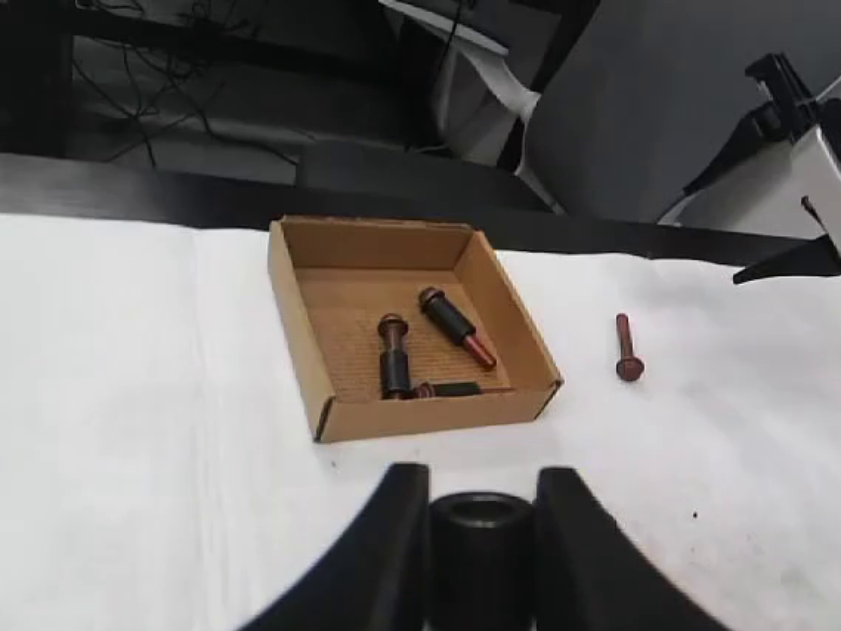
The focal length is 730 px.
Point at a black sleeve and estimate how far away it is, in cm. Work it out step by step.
Location: (476, 578)
Edge pixels: (427, 600), (534, 602)
Apparent span = sqrt((534 - 427)**2 + (602 - 600)**2) = 107 px
Real span ~ 1.6 cm
Distance from the camera = focal length * real span / apparent span = 730 * 1.6 / 107 = 10.9 cm
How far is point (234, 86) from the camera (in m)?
2.004
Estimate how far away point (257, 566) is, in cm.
34.7
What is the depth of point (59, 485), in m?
0.343
